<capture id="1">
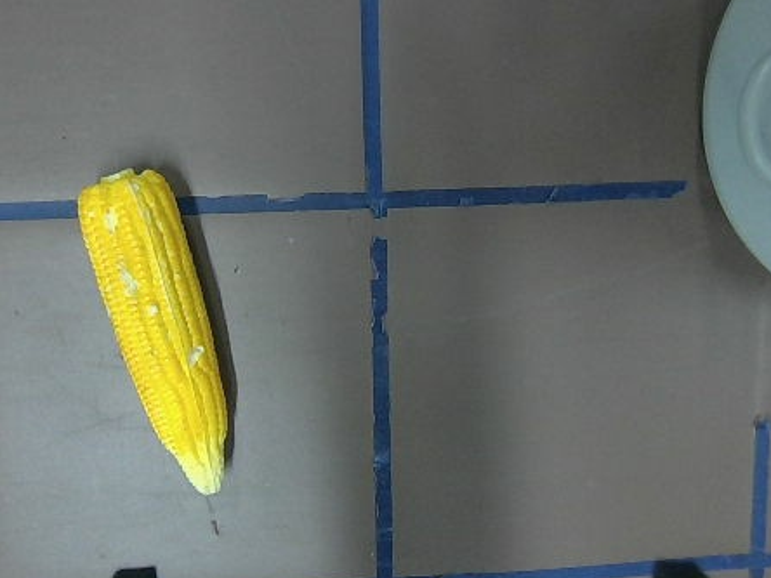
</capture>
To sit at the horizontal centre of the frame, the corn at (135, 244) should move right.
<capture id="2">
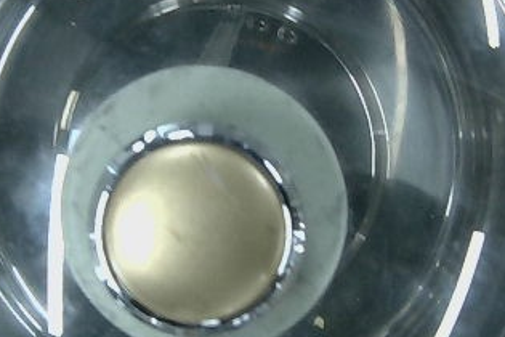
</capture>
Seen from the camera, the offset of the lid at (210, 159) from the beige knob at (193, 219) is 0.4 centimeters right, 1.2 centimeters up and 0.0 centimeters forward.
